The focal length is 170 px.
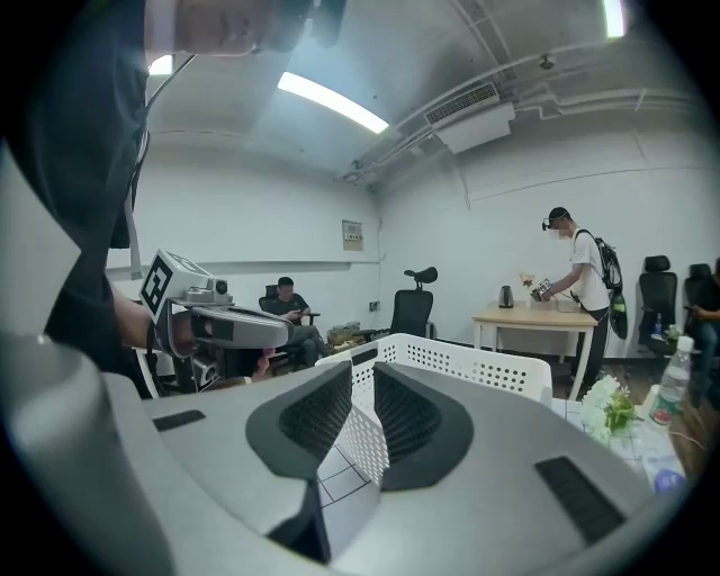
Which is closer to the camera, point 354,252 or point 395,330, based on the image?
point 395,330

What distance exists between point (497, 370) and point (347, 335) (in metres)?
2.657

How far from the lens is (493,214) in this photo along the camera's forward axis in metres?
1.836

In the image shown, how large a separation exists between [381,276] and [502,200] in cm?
248.8

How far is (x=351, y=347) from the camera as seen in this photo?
2.599 meters

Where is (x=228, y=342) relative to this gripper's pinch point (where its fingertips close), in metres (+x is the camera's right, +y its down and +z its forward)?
(-0.126, 0.006, 0.029)

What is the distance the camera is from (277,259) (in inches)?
88.78

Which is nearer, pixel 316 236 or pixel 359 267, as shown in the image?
pixel 316 236

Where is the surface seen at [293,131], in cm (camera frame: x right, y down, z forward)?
(-99.0, -210.4, 179.4)

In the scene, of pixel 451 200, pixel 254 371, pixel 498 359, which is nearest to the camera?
pixel 254 371

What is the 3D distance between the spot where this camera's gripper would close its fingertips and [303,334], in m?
1.844

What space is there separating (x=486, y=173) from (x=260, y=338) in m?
2.873

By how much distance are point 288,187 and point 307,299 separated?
1812 millimetres

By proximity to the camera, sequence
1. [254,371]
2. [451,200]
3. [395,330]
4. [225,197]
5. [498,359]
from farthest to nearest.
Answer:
[451,200]
[225,197]
[395,330]
[498,359]
[254,371]

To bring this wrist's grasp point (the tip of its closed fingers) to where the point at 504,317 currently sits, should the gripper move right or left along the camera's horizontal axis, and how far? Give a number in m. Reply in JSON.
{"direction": "right", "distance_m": 1.166}

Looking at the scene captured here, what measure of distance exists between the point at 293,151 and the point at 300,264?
182.1 centimetres

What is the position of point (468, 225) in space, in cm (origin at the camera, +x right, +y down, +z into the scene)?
(147.5, -80.2, 212.3)

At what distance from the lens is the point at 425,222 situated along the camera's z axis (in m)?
2.658

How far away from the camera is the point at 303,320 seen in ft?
8.138

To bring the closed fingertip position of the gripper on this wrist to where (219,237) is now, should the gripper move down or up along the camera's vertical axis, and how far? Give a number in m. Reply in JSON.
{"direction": "up", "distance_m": 0.623}

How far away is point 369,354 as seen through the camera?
1.324 ft

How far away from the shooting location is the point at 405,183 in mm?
2866

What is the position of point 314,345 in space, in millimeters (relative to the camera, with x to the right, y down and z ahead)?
(-534, 684, 1718)

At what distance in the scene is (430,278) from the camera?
1392 millimetres

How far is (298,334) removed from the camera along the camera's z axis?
1.747 meters

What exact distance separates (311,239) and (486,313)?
2.530 meters

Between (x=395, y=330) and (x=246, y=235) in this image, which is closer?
(x=395, y=330)
